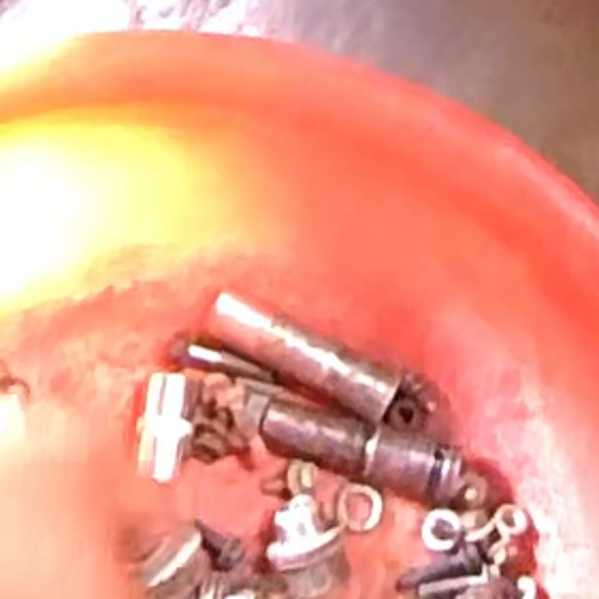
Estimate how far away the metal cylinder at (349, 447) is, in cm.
46.4
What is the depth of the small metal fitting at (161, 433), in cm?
46.6
